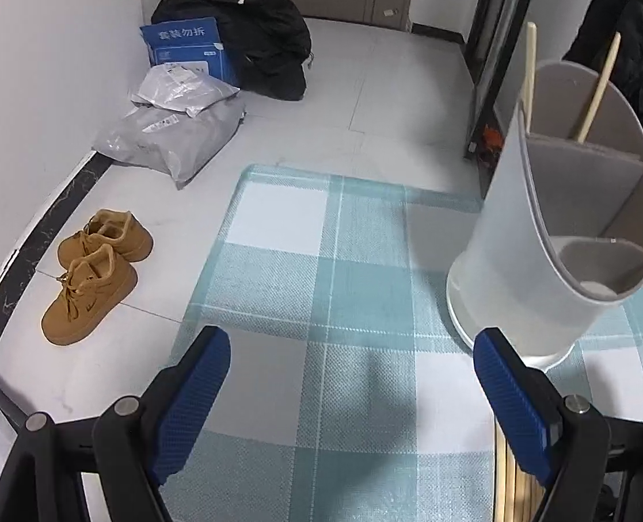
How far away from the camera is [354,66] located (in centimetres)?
148.7

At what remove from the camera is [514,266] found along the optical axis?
16.1 cm

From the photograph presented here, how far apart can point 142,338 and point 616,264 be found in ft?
2.453

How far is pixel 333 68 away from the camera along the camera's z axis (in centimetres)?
145.9

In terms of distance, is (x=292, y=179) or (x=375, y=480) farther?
(x=292, y=179)

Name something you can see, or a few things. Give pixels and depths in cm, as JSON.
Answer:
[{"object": "blue box", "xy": [187, 48], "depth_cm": 95.9}, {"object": "black bag", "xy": [259, 39], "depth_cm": 98.7}, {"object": "teal checked tablecloth", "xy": [339, 298], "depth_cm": 25.0}, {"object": "white utensil holder", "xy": [541, 241], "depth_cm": 13.7}]

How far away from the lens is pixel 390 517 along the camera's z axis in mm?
160

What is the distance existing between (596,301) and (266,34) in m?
1.203

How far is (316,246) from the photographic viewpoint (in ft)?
0.909

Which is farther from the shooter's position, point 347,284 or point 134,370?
point 134,370

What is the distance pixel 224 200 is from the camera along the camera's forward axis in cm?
89.6

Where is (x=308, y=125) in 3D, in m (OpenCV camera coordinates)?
(-0.048, -0.457, 1.136)

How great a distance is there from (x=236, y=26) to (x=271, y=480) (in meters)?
1.162

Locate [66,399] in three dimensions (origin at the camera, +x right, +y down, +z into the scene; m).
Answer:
(-0.525, 0.287, 0.545)

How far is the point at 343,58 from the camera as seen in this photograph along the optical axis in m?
1.544

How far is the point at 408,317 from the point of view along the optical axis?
0.243 m

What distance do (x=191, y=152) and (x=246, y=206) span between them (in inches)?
27.22

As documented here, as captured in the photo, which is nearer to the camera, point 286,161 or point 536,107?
point 536,107
